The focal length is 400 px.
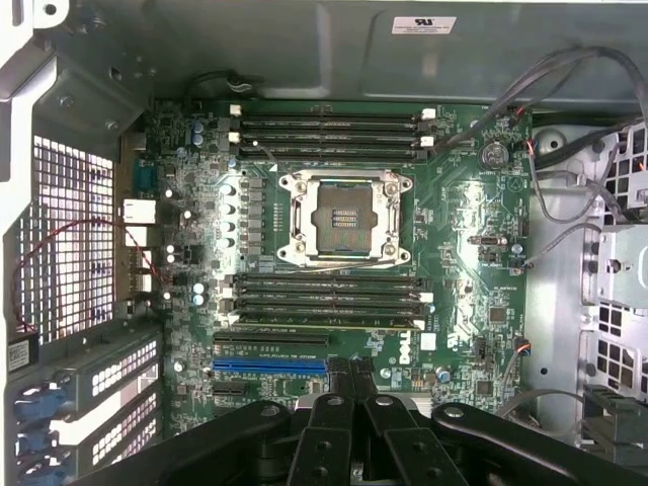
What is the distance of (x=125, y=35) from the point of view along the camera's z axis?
0.215 metres

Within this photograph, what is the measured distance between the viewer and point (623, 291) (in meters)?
0.232

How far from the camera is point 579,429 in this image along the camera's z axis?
32.0 centimetres

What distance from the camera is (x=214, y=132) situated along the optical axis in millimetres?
314

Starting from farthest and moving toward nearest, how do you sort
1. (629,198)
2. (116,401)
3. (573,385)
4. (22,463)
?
(573,385) → (629,198) → (116,401) → (22,463)

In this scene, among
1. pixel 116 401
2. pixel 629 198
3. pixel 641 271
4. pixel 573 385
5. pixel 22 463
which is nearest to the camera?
pixel 22 463

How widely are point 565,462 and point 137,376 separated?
10.72 inches

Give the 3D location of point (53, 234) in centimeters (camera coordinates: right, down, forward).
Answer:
(-14.3, -0.7, 20.9)

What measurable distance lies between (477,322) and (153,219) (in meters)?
0.258

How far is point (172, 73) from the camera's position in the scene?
0.269 meters

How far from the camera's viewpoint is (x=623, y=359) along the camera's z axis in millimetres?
294

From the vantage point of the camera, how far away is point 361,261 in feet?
1.024

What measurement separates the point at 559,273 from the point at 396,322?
14.3 cm

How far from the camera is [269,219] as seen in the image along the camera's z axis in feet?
1.032

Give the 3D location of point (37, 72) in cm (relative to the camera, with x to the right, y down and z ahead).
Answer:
(-13.0, -8.0, 18.0)

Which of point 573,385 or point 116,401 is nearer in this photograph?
point 116,401

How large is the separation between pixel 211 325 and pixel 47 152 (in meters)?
0.166

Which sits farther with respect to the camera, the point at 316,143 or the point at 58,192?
the point at 316,143

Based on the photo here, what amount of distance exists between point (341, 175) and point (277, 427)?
0.239 metres

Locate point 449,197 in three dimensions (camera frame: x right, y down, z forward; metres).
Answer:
(0.099, -0.039, 0.311)

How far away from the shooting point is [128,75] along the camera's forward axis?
0.792 ft

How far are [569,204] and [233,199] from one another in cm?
27.3
